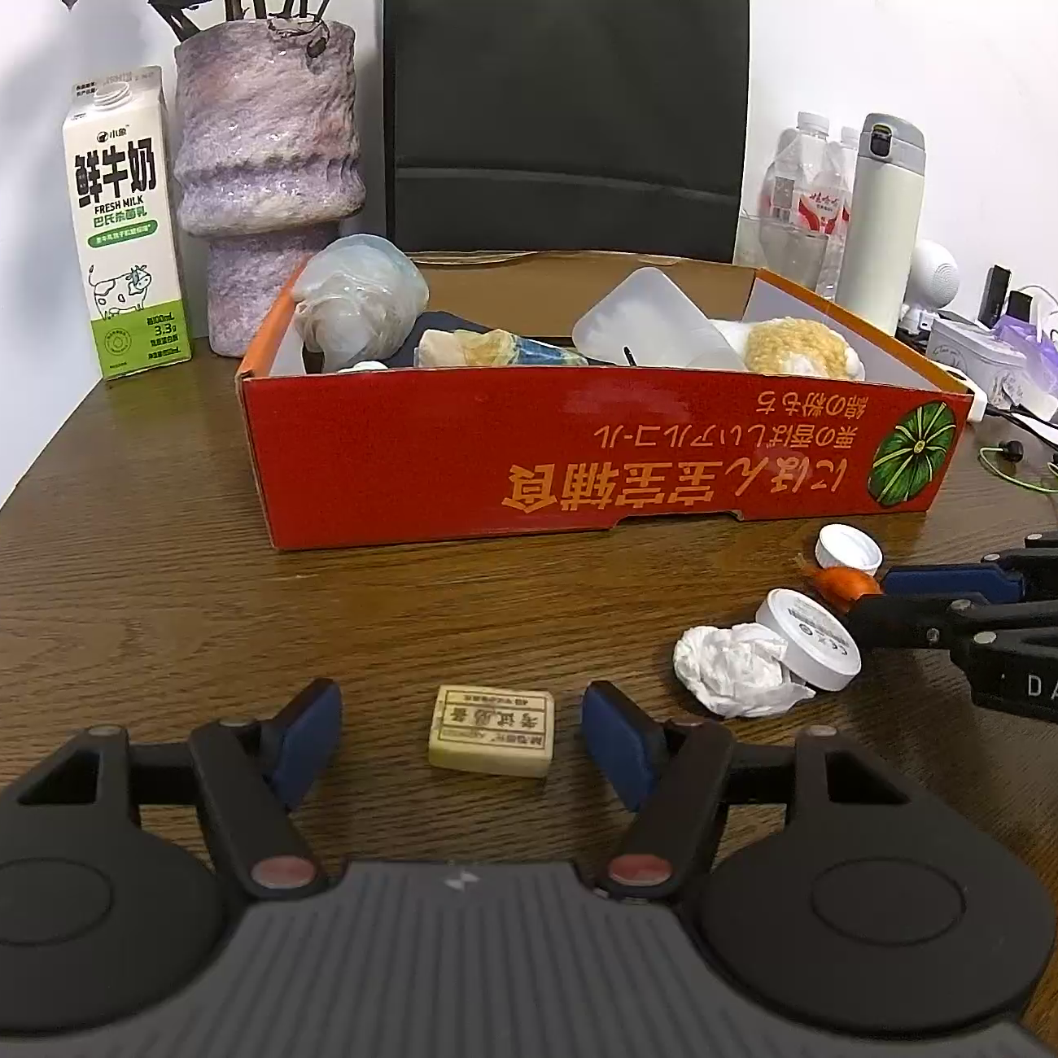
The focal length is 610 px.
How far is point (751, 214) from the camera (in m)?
0.491
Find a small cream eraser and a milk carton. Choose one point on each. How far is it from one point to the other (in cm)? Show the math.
Small cream eraser: pixel (485, 729), depth ~ 15.1 cm
Milk carton: pixel (114, 130), depth ~ 28.7 cm
Difference in the image plane ~ 40.6 cm
Depth difference = 28.7 - 15.1 = 13.6 cm
Total distance = sqrt(difference in the image plane**2 + depth difference**2) = sqrt(40.6**2 + 13.6**2) = 42.8 cm
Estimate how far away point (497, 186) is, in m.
0.357
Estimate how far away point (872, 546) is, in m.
0.216
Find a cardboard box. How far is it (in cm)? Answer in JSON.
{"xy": [368, 456], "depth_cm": 20.2}
